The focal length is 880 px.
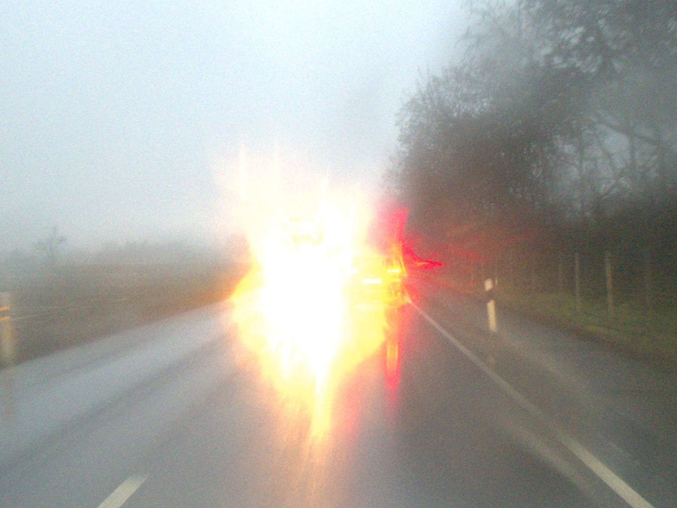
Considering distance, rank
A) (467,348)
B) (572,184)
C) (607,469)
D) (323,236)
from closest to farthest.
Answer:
(607,469), (467,348), (572,184), (323,236)

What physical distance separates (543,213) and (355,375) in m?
16.0

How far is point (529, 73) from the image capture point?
21608mm

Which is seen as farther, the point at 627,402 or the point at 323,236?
the point at 323,236

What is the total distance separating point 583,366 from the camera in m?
13.3

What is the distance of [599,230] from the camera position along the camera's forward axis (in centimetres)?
2745

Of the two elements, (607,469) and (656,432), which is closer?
(607,469)

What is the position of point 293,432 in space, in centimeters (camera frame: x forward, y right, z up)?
(757, -39, -146)

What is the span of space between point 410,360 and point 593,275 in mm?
7380

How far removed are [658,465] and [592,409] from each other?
104 inches

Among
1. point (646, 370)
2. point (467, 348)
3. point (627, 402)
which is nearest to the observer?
point (627, 402)

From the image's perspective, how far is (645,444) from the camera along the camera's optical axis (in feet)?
24.2

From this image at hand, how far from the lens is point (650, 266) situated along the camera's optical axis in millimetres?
23333

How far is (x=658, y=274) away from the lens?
67.3 feet

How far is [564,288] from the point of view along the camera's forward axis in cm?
3167

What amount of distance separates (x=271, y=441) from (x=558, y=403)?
9.96ft

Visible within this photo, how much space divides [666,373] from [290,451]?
850 cm

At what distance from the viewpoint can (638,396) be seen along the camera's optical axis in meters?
10.6

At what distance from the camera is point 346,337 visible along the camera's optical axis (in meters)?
22.7

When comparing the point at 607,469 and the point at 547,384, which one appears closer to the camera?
the point at 607,469

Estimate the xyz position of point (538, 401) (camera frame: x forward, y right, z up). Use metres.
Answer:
(9.20, 2.13, -1.49)

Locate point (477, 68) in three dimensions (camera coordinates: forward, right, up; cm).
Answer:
(2585, 413, 526)

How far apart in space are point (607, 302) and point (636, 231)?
2818 millimetres
